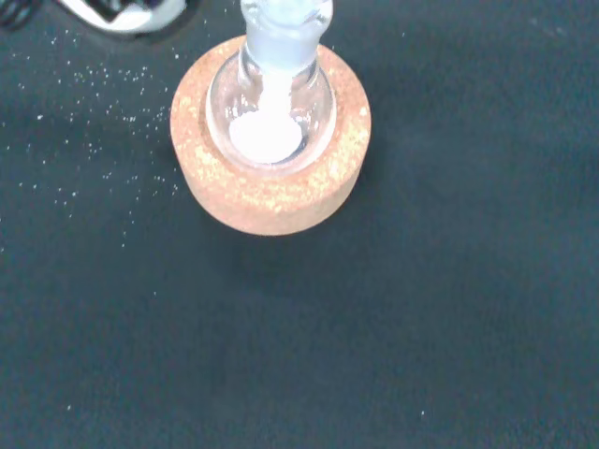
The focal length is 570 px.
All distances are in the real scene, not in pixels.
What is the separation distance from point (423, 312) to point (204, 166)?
4.12 inches

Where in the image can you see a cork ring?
(271, 200)

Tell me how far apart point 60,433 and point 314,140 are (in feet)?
0.471

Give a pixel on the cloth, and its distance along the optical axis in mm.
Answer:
(102, 102), 255 mm

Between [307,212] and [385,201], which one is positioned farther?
[385,201]

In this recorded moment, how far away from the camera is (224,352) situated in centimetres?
22.3

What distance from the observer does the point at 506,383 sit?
22.4 centimetres

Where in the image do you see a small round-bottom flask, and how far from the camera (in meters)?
[270,112], 0.208 meters

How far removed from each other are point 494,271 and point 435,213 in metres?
0.034

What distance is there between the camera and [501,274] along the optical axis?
9.36 inches

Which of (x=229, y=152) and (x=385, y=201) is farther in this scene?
(x=385, y=201)

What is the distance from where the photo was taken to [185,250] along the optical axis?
0.235 m

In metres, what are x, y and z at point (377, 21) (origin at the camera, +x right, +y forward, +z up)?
(0.036, 0.276, 0.098)

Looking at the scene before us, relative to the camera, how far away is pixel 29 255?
0.232 meters

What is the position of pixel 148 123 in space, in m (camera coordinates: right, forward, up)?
(-0.068, 0.253, 0.045)

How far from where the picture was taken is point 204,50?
26.6 cm

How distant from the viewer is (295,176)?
0.711ft

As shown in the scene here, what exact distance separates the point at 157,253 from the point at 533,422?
0.527ft

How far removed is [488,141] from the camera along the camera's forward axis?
257mm

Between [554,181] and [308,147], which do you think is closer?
[308,147]
